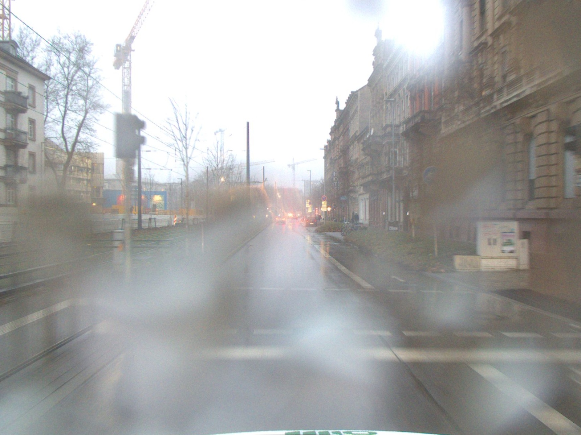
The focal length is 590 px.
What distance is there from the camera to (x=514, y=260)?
17.7 m

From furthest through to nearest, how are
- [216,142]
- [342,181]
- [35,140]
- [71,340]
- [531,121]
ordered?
[342,181] → [35,140] → [216,142] → [531,121] → [71,340]

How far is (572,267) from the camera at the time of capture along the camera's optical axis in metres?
17.4

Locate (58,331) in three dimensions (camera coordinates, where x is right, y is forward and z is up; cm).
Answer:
(-243, 619, -114)

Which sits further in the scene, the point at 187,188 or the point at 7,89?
the point at 7,89

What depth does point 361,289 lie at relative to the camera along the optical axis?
12.7m

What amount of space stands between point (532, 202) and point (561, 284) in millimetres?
12983

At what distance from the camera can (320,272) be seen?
213 ft

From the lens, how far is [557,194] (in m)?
22.8

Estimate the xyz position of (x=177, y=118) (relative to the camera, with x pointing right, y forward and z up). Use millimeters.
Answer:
(-3754, 19592, 3156)

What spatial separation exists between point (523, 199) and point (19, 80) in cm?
4761

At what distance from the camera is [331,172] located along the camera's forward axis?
213 feet

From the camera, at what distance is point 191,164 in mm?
20147

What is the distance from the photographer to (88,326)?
7.17m

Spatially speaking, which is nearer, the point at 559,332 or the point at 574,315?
the point at 559,332

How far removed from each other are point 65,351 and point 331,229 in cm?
5270

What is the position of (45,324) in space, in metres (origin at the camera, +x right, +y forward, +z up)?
(-2.44, 5.89, -1.02)

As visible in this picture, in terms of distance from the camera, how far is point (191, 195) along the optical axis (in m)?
19.8

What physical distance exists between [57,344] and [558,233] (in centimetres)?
2078

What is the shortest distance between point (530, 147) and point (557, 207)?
12.1 feet

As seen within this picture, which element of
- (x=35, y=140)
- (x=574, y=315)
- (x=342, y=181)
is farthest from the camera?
(x=342, y=181)

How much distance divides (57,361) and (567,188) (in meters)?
21.4
